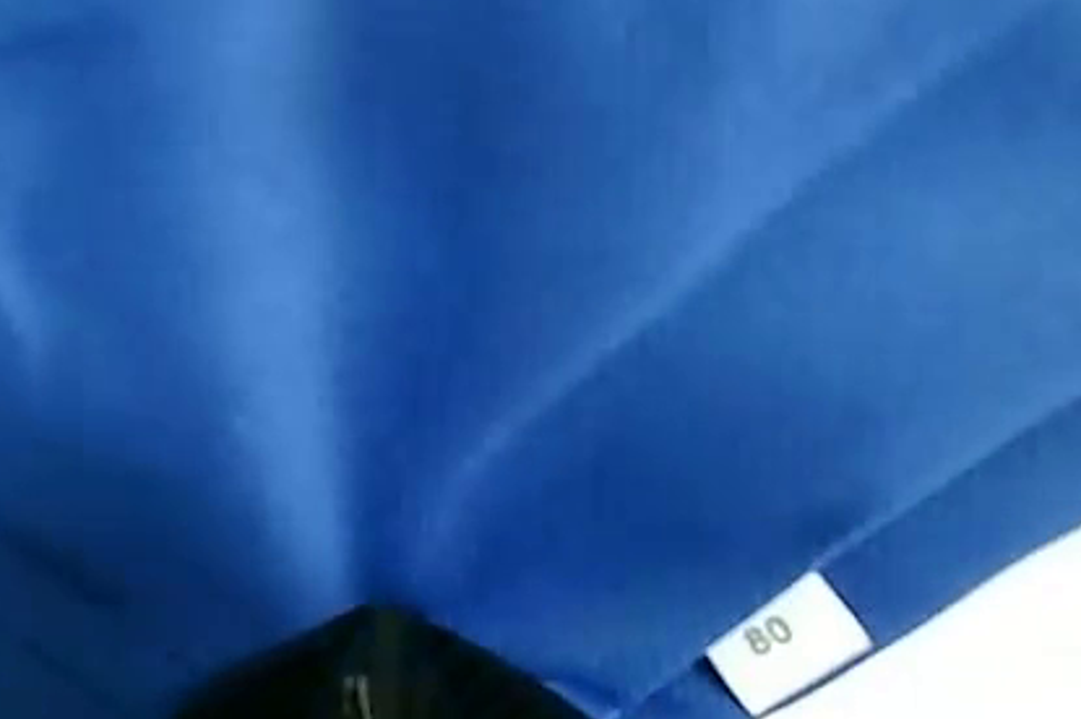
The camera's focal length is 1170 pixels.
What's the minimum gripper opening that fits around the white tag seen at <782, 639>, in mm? 16 millimetres.
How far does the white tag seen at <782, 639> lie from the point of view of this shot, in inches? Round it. 5 inches.
